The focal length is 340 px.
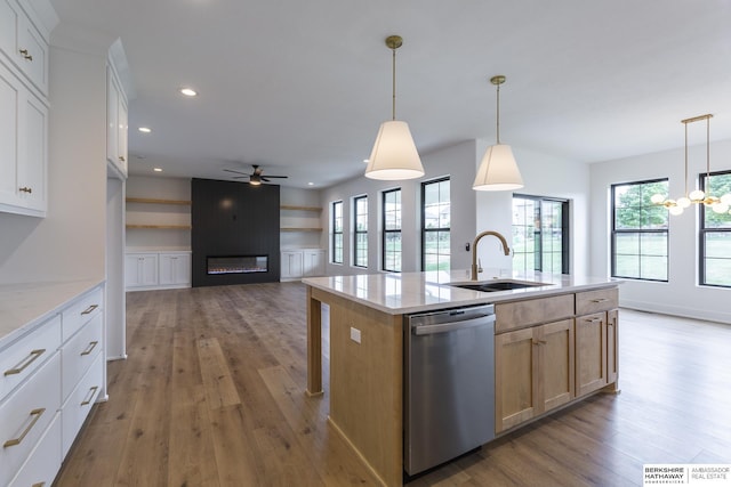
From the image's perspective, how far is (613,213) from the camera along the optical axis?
6070 mm

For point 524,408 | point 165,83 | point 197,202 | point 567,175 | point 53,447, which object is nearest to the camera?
point 53,447

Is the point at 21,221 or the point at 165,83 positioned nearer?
the point at 21,221

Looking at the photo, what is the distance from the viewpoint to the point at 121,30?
2346 millimetres

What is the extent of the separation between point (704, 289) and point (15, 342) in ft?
23.6

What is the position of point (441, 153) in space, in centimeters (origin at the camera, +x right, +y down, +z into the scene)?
(120, -143, 538)

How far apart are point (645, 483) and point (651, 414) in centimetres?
85

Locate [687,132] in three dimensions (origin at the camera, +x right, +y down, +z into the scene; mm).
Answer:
(4178, -1440, 4422)

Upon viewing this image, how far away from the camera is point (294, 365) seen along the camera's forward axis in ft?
10.4

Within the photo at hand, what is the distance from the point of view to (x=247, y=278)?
854 centimetres

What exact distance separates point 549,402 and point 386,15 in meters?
2.66

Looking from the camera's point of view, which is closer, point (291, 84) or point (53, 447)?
point (53, 447)

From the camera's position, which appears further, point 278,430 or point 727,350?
point 727,350

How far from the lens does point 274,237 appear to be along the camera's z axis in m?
8.84

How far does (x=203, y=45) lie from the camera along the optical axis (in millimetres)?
2512

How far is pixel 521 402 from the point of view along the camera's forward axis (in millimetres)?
2010

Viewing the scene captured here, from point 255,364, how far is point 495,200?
381cm

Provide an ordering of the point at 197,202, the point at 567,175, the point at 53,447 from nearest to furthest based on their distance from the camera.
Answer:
the point at 53,447, the point at 567,175, the point at 197,202

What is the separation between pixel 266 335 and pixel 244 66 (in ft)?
9.48

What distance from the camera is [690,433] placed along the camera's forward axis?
2.07 meters

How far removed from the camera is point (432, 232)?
5836mm

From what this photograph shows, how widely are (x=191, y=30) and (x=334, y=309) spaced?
2137 millimetres

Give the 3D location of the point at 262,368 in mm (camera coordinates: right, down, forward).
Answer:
(-940, 1142, 3094)
